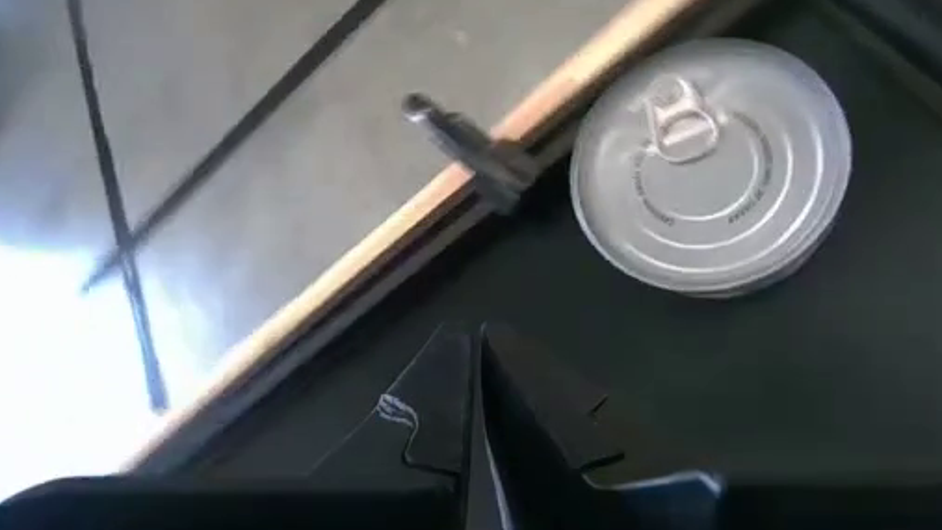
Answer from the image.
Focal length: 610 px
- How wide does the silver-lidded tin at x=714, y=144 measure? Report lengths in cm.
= 8.6
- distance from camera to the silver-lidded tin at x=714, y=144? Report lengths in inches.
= 7.9
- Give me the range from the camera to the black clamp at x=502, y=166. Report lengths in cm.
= 25.0
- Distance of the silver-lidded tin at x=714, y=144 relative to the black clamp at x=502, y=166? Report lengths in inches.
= 3.2
